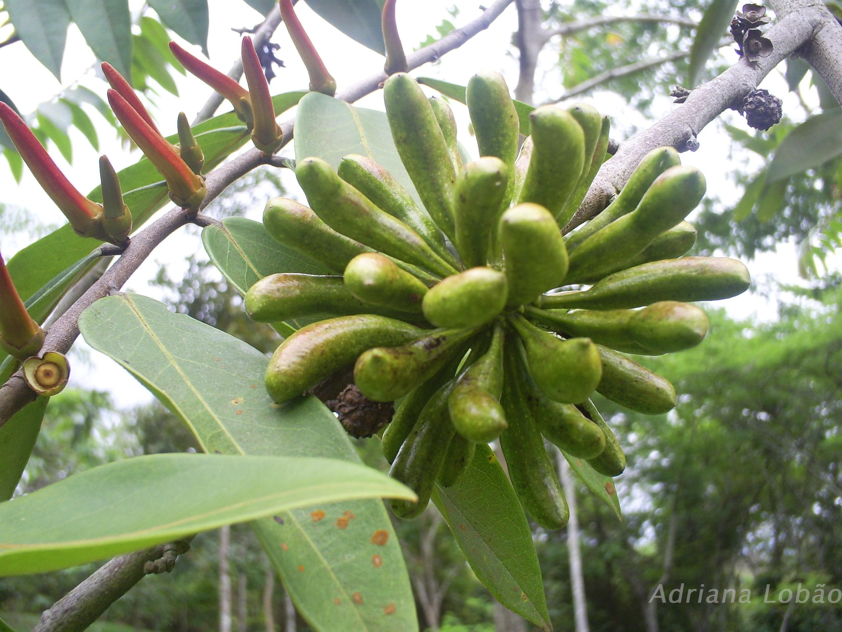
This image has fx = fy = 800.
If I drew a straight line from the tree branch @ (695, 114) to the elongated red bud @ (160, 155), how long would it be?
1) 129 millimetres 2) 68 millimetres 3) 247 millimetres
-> 1)
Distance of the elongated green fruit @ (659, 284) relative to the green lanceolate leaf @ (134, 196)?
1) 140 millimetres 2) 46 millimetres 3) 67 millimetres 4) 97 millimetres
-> 1)
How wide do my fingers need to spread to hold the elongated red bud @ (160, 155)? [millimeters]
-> 6 millimetres
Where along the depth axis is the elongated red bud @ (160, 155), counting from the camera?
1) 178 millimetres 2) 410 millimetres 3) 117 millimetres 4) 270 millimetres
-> 1)
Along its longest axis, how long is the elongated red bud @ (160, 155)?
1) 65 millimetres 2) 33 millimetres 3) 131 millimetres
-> 2)
